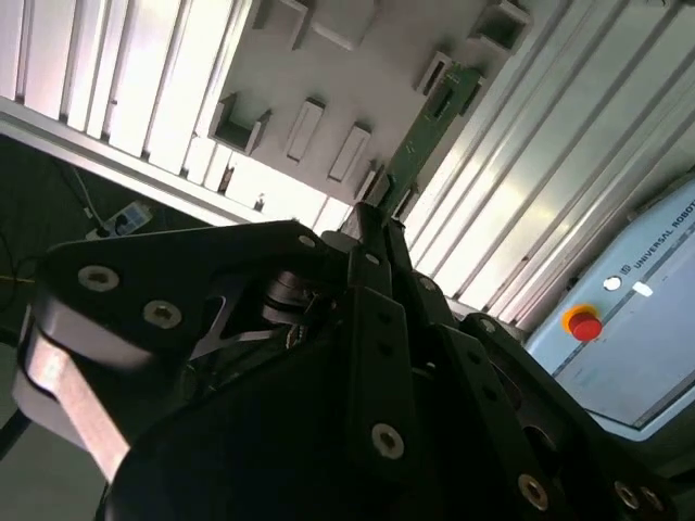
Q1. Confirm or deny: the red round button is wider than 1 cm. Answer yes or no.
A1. Yes.

